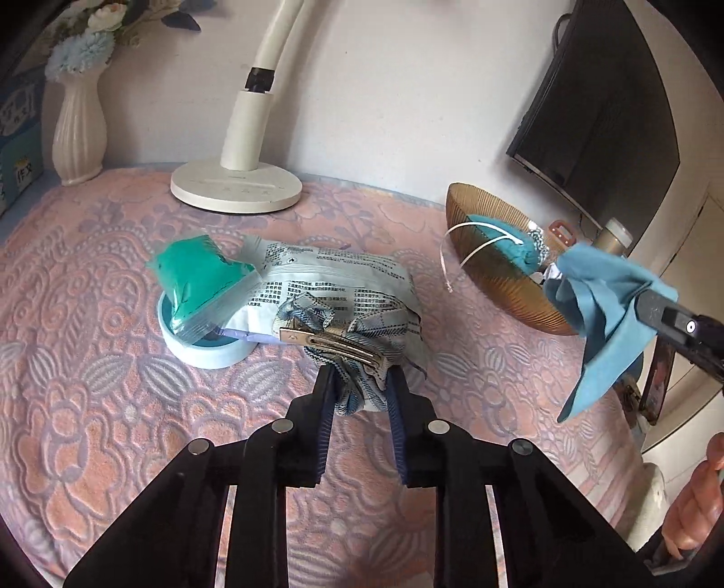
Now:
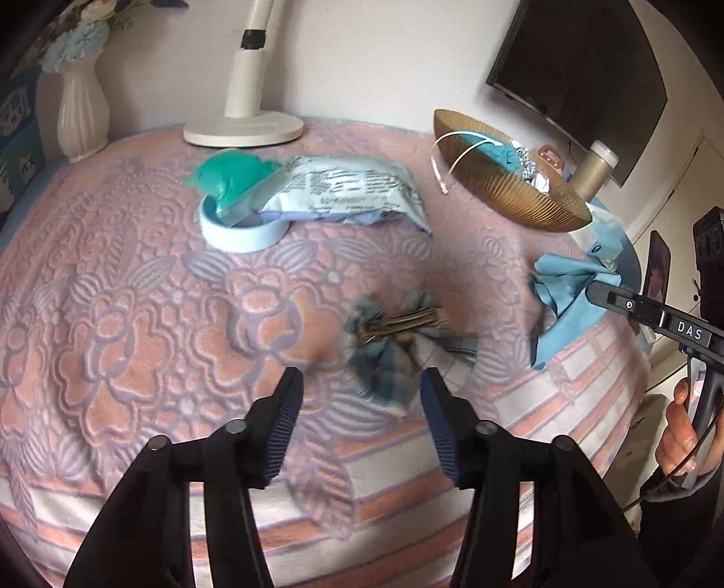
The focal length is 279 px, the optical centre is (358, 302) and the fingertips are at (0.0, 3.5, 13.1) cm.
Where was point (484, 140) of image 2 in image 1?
[503, 236]
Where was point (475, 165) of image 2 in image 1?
[490, 263]
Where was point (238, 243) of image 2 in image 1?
[198, 359]
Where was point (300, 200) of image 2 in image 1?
[271, 319]
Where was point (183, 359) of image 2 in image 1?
[134, 488]
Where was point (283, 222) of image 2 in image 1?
[249, 343]
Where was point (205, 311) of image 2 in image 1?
[157, 439]
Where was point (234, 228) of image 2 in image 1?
[190, 346]
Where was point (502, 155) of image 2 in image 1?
[520, 256]
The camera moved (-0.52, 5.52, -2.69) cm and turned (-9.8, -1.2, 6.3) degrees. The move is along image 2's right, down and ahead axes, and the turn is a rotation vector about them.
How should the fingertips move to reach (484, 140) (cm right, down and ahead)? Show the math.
Match in image 1: (503, 236)
Lens distortion: too large to triangulate
Depth by eye: about 22.2 cm
Right of the camera: about 12.5 cm
Down from the camera: about -16.0 cm
Offset = (right, down, depth) - fingertips = (12.5, -16.0, 22.2) - (0.0, 3.5, 13.1) = (12.5, -19.5, 9.1) cm
Would closing now pinch that exact spot? no
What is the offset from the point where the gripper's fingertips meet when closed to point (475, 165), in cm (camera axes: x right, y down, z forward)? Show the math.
Match in image 1: (490, 263)
Lens distortion: too large to triangulate
Depth by eye: about 24.6 cm
Right of the camera: about 12.2 cm
Down from the camera: about -14.2 cm
Offset = (right, down, depth) - fingertips = (12.2, -14.2, 24.6) - (0.0, 3.5, 13.1) = (12.2, -17.7, 11.5) cm
Would closing now pinch that exact spot? no
